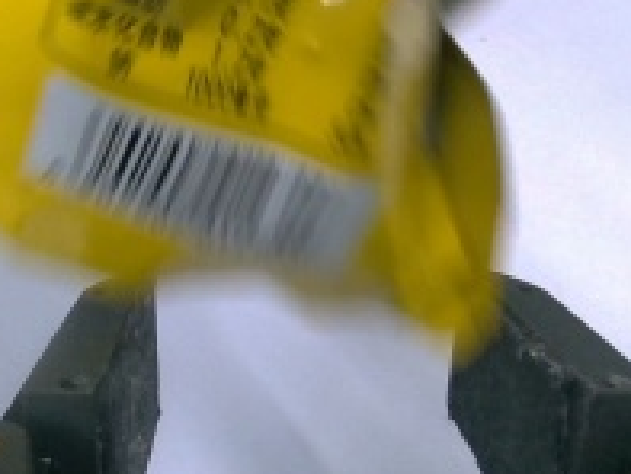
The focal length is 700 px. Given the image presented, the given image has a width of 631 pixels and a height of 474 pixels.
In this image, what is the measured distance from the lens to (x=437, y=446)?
0.16 m

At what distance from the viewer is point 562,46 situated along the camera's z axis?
0.829 feet

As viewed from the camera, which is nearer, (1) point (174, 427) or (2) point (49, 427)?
(2) point (49, 427)

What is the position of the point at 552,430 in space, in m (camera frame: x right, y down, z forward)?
(0.026, 0.021, 0.077)

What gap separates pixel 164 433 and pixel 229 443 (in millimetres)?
16

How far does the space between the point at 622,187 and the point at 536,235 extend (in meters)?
0.03

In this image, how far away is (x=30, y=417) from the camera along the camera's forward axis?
68mm

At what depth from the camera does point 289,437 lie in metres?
0.16

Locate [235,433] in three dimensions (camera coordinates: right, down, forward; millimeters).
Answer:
(-19, 47, 162)

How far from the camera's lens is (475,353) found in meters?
0.10

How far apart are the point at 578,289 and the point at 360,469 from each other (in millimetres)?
75

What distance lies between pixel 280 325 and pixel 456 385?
0.264 feet

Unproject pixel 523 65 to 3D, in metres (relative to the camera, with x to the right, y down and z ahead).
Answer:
(0.070, -0.057, 0.247)

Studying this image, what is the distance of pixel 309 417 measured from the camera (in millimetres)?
164

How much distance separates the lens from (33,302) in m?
0.19

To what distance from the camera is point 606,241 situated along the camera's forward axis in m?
0.20

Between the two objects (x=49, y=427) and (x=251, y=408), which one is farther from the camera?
(x=251, y=408)

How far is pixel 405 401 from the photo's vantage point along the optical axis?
0.17m

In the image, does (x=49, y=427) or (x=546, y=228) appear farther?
(x=546, y=228)
